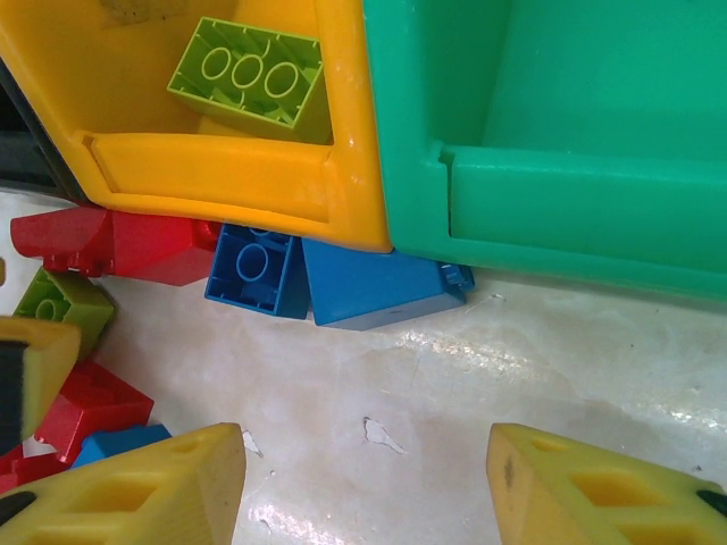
Query: Self-check: in my camera frame, up or down to aim at the green bin @ (568, 137)?
Result: Up
Query: Self-check: in my camera frame, up or down to aim at the lime lego @ (245, 77)?
Result: Up
Query: Self-check: in my camera frame, up or down to aim at the yellow-orange bin @ (228, 172)?
Result: Up
Query: State the up/down offset of the red lego @ (102, 244) from the gripper's pointing line in the gripper's frame.
Result: 0.6 cm up
Query: what is distance of the green bin @ (568, 137) to the camera
Result: ~13.0 cm
Query: How far should the hand move laterally to line up with the yellow-orange bin @ (228, 172)?
Result: 3.9 cm to the left
Query: gripper to the green bin @ (568, 137): go left or go right?
Result: Right
